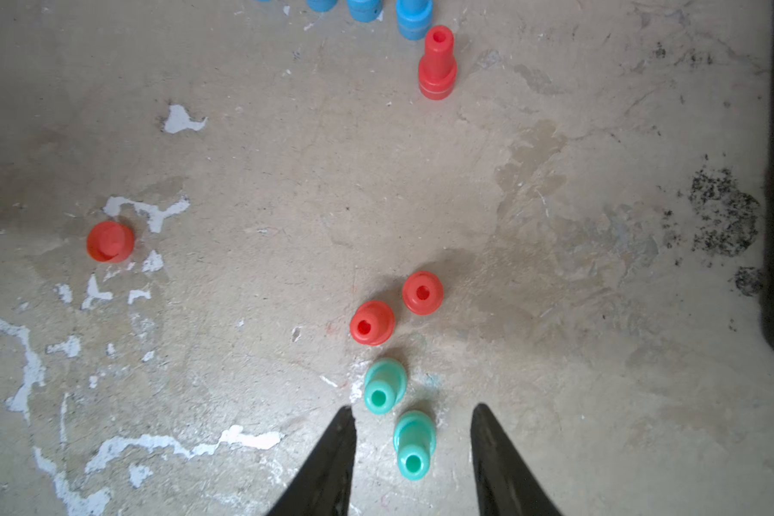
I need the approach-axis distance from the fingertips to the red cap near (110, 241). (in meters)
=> roughly 0.120 meters
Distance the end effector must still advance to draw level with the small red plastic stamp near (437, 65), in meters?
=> roughly 0.151 meters
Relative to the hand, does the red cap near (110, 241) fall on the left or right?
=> left
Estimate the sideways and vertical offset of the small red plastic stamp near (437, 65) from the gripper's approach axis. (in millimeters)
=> 15 millimeters right / 107 millimeters up
